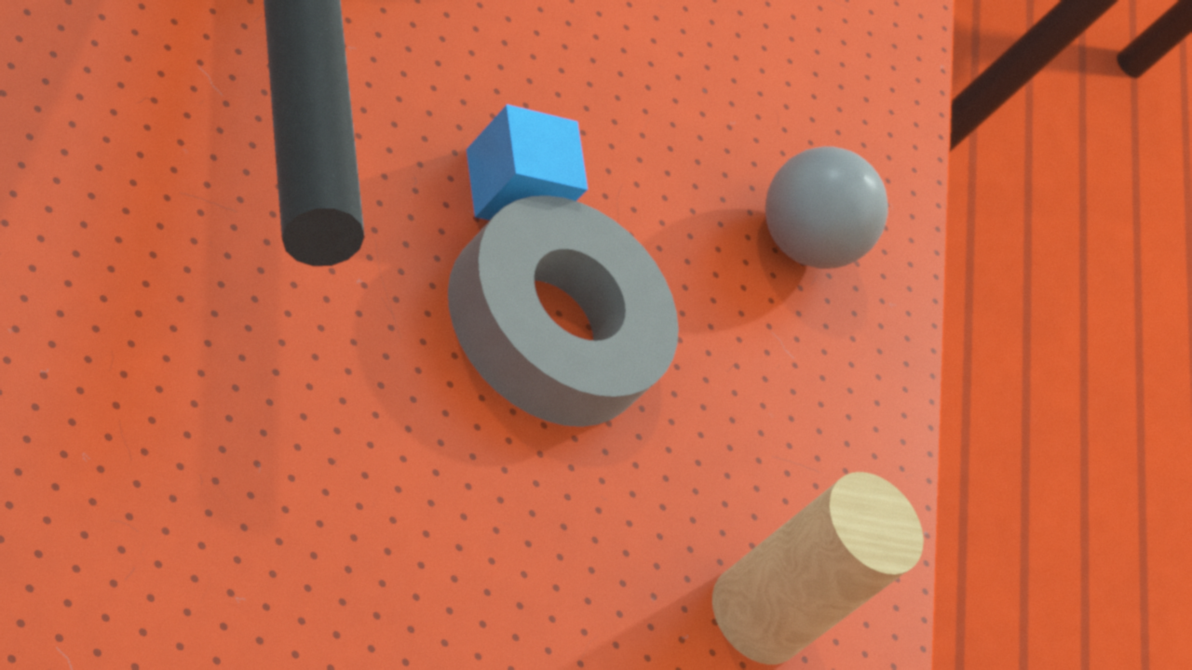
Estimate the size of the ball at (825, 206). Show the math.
True span ≈ 3.9 cm
Edges: (816, 148), (836, 267)
Apparent span = √((836 - 816)² + (267 - 148)²) = 121 px
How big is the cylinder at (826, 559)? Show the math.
True span ≈ 6.9 cm
Edges: (725, 635), (907, 499)
Apparent span = √((907 - 725)² + (635 - 499)²) = 227 px
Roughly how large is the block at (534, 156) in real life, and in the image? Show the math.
True span ≈ 3.5 cm
Edges: (469, 166), (581, 149)
Apparent span = √((581 - 469)² + (166 - 149)²) = 113 px
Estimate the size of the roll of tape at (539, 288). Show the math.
True span ≈ 6.8 cm
Edges: (481, 230), (644, 393)
Apparent span = √((644 - 481)² + (393 - 230)²) = 231 px
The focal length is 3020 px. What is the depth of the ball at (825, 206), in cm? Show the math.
Depth = focal length × true span / apparent span = 3020 × 3.9 / 121 = 97.3 cm
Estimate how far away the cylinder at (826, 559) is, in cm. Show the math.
Depth = focal length × true span / apparent span = 3020 × 6.9 / 227 = 91.8 cm
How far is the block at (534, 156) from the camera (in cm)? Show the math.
Depth = focal length × true span / apparent span = 3020 × 3.5 / 113 = 93.5 cm
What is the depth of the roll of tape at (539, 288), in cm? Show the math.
Depth = focal length × true span / apparent span = 3020 × 6.8 / 231 = 88.9 cm
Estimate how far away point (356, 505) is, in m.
0.844
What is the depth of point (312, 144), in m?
0.808
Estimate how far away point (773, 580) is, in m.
0.872
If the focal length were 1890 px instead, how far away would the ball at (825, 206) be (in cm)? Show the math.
Depth = focal length × true span / apparent span = 1890 × 3.9 / 121 = 60.9 cm
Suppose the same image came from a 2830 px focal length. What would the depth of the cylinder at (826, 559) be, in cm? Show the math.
Depth = focal length × true span / apparent span = 2830 × 6.9 / 227 = 86.0 cm
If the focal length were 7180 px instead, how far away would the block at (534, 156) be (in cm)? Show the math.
Depth = focal length × true span / apparent span = 7180 × 3.5 / 113 = 222.4 cm
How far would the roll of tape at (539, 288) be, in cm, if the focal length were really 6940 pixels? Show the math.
Depth = focal length × true span / apparent span = 6940 × 6.8 / 231 = 204.3 cm
